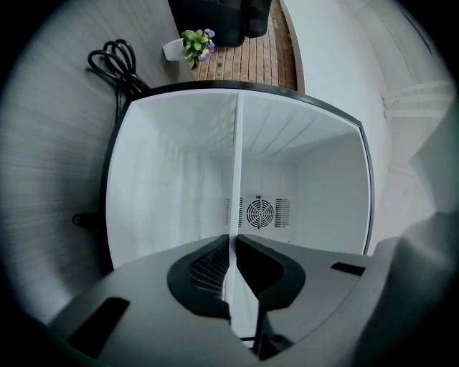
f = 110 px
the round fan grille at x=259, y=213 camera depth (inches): 12
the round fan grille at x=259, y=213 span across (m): 0.08
